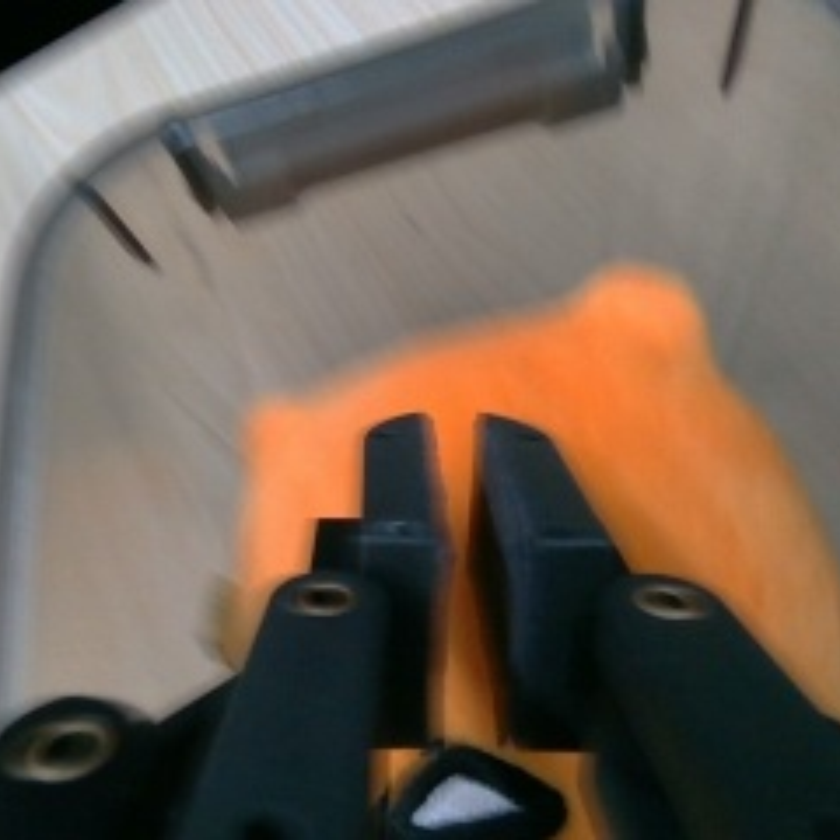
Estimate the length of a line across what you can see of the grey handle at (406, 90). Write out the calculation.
True span ~ 2.1 cm
Endpoints: (395, 52), (424, 150)
Apparent span = sqrt((424 - 395)**2 + (150 - 52)**2) = 102 px
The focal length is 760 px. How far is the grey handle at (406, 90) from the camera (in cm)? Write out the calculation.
Distance from the camera = focal length * true span / apparent span = 760 * 2.1 / 102 = 15.6 cm
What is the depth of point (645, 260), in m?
0.264
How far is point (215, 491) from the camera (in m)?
0.265
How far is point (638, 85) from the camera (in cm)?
15.8
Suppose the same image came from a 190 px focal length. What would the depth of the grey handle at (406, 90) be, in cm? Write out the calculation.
Distance from the camera = focal length * true span / apparent span = 190 * 2.1 / 102 = 3.9 cm
